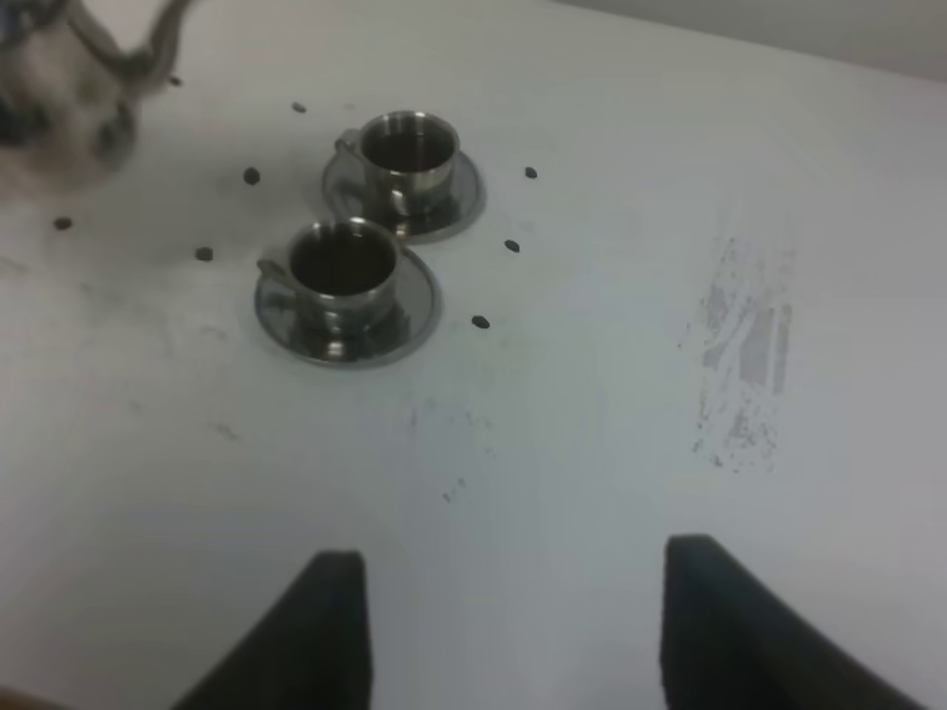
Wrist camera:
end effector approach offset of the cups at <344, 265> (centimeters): 35
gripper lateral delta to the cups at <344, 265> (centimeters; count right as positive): -7
